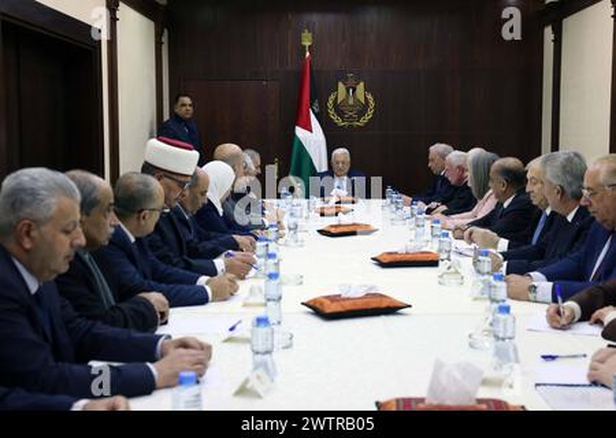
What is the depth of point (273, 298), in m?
2.77
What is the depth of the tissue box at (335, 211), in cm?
671.1
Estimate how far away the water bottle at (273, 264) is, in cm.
346.5
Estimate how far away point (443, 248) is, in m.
4.21
